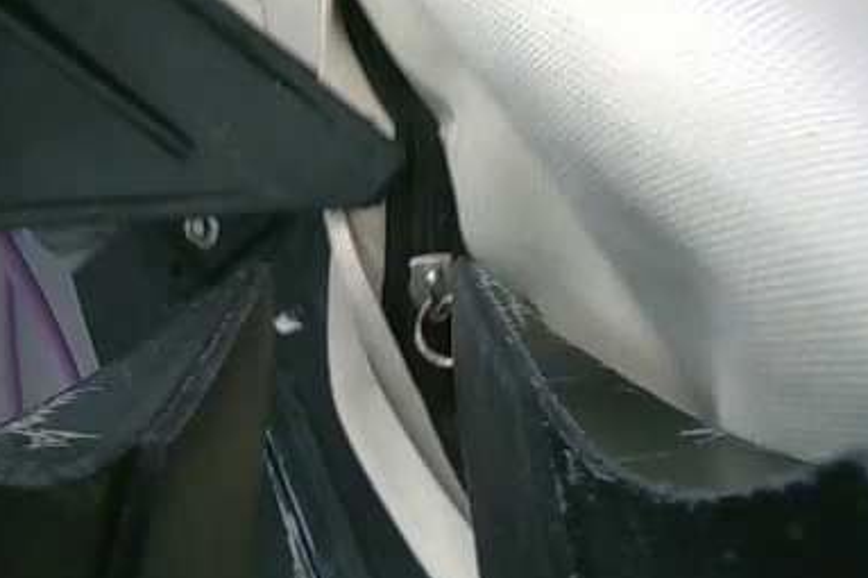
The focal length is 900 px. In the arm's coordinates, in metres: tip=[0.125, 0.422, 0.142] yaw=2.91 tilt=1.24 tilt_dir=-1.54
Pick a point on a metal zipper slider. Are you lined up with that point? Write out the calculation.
Metal zipper slider: at (431, 266)
Going straight down, the gripper lands at: (377, 284)
Error right in the picture ≈ 0.010 m
Error up in the picture ≈ 0.002 m
Picture right, in the arm's axes = (cos(yaw), sin(yaw)) = (cos(2.91), sin(2.91)) = (-0.973, 0.230)
Picture up, in the arm's axes = (-sin(yaw), cos(yaw)) = (-0.230, -0.973)
Move = error right × picture right + error up × picture up = 0.010 × (-0.973, 0.230) + 0.002 × (-0.230, -0.973) = (-0.010, 0.000) m
Goal = tip + move = (0.125, 0.422) + (-0.010, 0.000) = (0.115, 0.422) m
Distance to move = √((-0.010)² + 0.000²) = 0.010 m
Lined up (within 0.02 m)? 0.010 < 0.02, so yes
